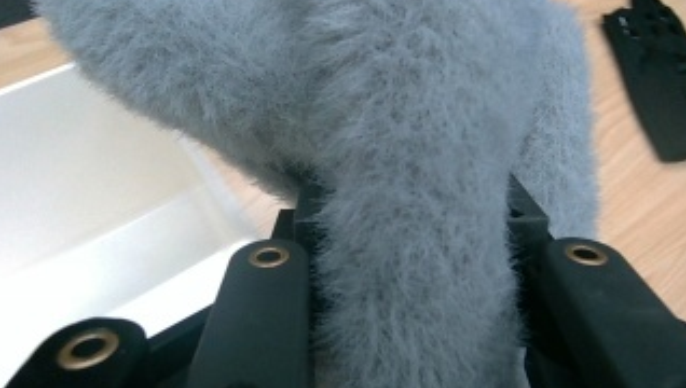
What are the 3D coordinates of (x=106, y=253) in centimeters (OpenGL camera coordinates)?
(-16.0, -4.0, -32.6)

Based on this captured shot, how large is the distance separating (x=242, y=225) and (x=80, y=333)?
0.941 ft

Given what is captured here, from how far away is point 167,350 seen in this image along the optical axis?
67 mm

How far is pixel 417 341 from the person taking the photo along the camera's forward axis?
73 millimetres

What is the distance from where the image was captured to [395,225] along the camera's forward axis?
0.075 meters

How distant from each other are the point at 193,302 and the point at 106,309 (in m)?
0.053

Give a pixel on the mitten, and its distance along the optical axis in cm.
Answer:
(398, 149), 7.7 cm

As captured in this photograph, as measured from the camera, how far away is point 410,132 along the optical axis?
7.8 cm

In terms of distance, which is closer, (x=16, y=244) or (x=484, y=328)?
(x=484, y=328)

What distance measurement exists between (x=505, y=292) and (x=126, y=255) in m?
0.306

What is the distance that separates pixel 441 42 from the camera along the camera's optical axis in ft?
0.261

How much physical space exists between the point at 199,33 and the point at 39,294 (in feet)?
0.951

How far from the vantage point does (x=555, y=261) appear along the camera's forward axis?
0.238 feet

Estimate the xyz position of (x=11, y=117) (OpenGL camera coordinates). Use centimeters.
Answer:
(-15.9, 3.7, -23.3)

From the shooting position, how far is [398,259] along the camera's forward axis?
0.245ft

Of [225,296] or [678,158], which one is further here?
[678,158]

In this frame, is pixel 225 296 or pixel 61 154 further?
pixel 61 154

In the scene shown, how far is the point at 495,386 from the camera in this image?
7.4 centimetres
